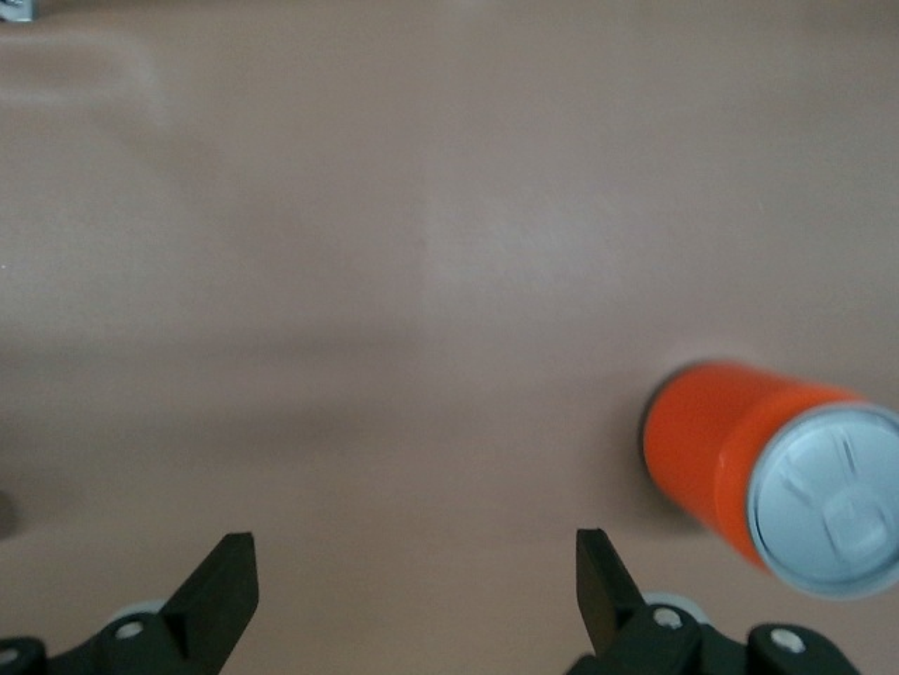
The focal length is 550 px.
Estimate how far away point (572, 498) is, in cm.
65.9
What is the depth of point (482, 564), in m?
0.663
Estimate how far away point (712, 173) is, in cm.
62.5
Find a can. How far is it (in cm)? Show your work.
Location: (784, 463)
Edges: (755, 563), (799, 380)
Apparent span = √((799 − 755)² + (563 − 380)²) = 188 px
Actual span ≈ 16.9 cm
Distance = focal length × actual span / apparent span = 550 × 16.9 / 188 = 49.4 cm
